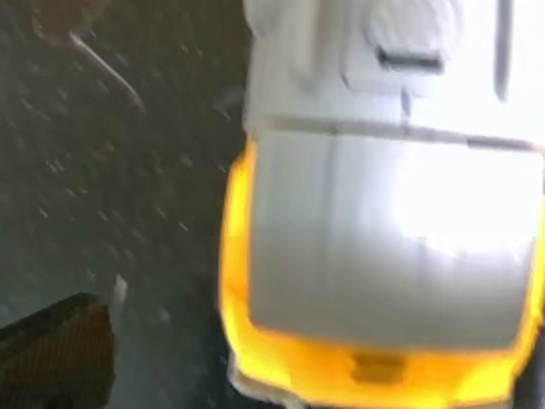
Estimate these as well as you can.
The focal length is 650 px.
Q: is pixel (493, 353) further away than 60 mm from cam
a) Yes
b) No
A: a)
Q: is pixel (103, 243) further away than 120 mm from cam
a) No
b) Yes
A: b)
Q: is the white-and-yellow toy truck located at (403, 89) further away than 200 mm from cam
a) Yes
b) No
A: b)
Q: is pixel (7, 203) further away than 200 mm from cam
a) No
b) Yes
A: a)
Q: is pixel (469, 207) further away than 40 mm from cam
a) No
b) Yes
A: b)
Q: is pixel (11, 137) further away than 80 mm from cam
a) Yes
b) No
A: a)
